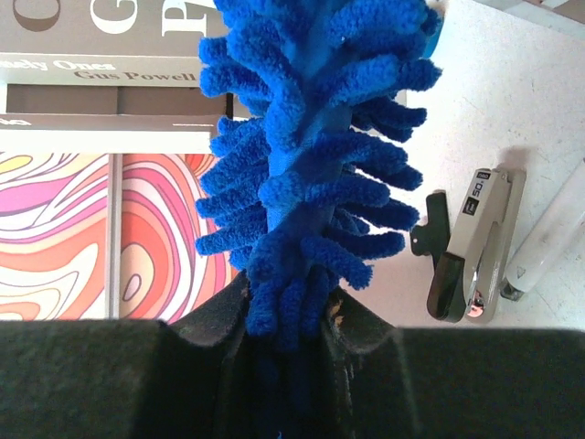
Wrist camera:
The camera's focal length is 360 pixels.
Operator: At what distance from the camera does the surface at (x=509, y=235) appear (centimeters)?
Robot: ~33.0 centimeters.
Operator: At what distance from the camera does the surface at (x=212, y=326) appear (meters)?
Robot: ~0.078 meters.
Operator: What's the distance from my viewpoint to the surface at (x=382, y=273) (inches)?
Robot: ~19.9 inches.
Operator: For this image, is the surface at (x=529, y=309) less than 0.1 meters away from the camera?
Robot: No.
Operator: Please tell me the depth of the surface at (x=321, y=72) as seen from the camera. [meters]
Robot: ~0.100 meters.
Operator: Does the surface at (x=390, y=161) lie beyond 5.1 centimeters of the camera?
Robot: Yes.
